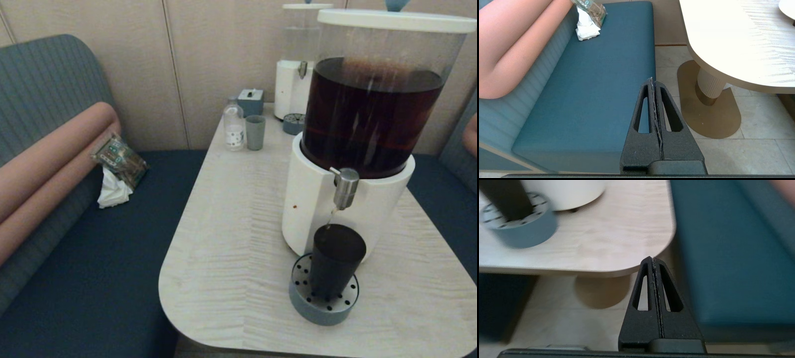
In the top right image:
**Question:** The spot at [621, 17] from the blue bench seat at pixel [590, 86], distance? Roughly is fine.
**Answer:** 59 centimetres

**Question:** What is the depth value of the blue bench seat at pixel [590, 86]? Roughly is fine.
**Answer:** 67 centimetres

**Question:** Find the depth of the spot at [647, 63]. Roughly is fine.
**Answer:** 73 centimetres

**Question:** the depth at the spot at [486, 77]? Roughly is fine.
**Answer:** 45 centimetres

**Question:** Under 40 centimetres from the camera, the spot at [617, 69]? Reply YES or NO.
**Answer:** NO

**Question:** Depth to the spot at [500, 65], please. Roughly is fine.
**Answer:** 48 centimetres

